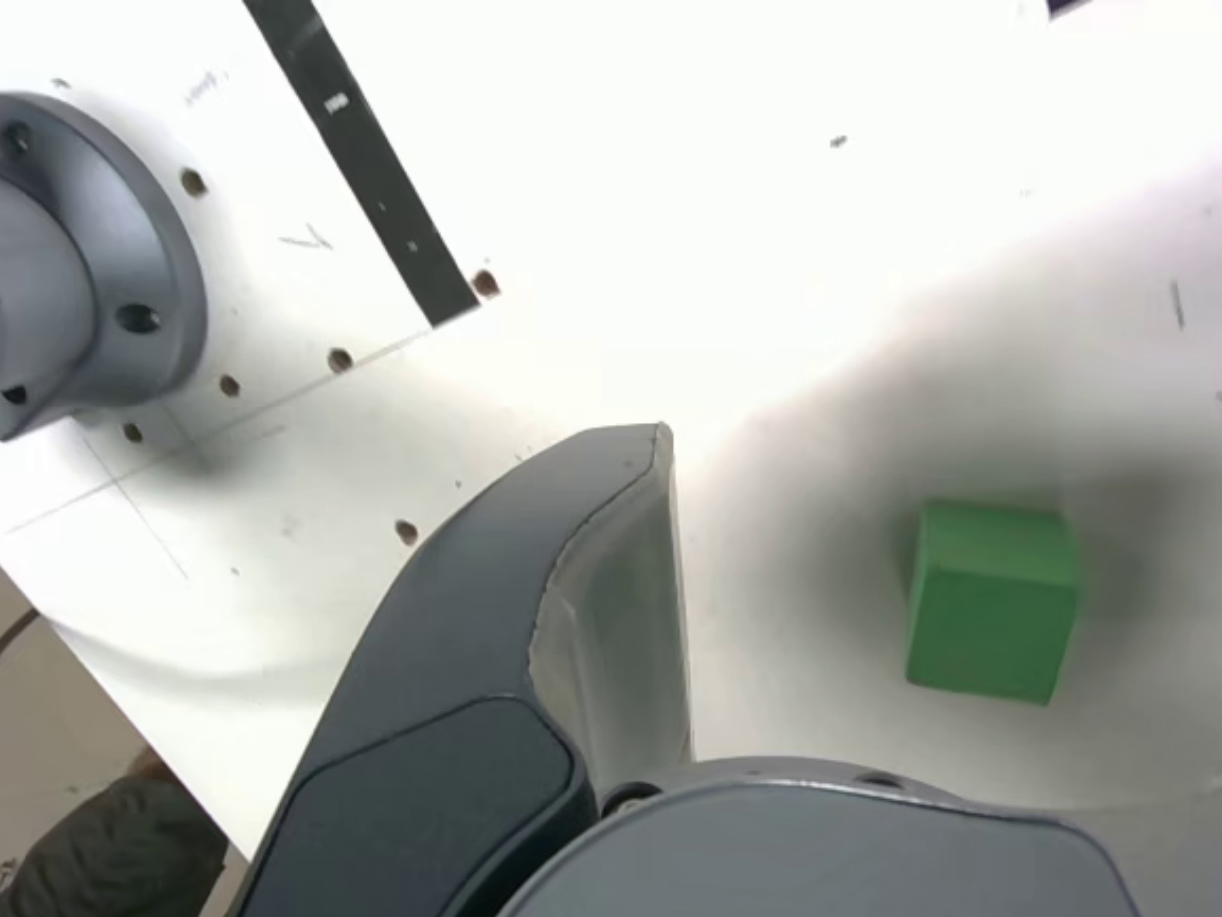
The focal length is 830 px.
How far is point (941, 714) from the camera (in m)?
0.29
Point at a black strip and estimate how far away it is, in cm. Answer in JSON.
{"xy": [314, 64], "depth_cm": 23.6}
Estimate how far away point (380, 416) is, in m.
0.29
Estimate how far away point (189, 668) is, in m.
0.38
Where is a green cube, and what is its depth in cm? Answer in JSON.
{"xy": [996, 570], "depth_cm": 21.3}
